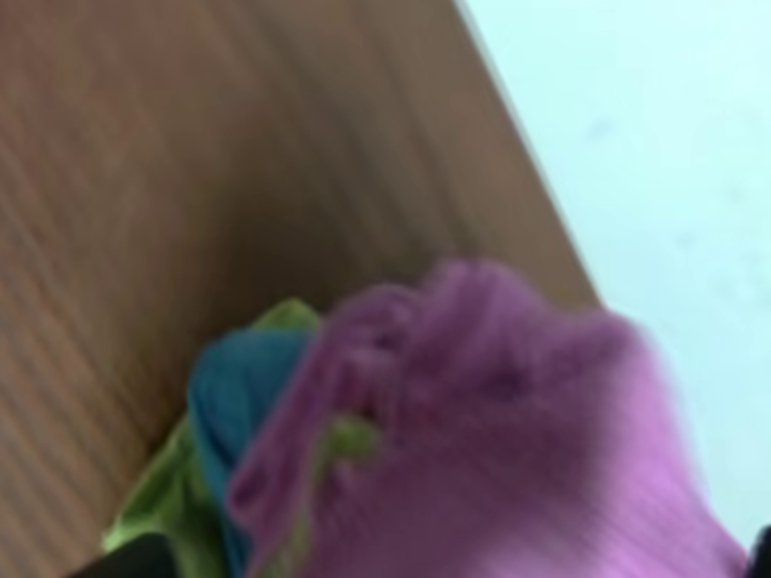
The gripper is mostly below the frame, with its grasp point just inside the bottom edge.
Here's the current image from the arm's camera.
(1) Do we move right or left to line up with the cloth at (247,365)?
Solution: left
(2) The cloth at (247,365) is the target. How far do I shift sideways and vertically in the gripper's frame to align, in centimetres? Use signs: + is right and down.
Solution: [-6.7, 3.4]
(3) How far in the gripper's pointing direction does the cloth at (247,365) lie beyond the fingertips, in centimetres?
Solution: 11.7
